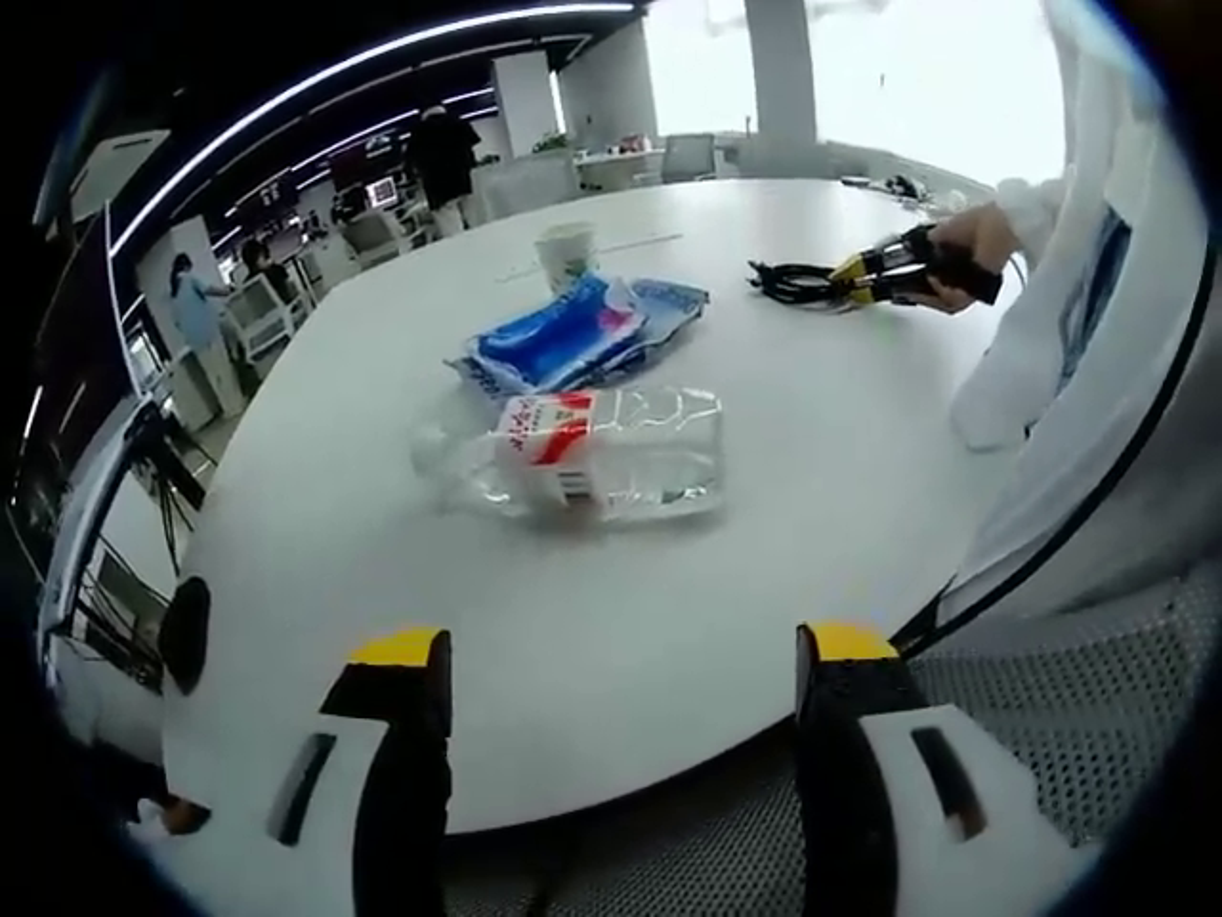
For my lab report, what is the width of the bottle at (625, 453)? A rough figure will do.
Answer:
6 cm or so.
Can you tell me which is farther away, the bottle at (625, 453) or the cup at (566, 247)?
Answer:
The cup is further away.
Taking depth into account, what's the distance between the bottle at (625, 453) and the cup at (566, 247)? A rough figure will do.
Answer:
Around 27 cm, point to point.
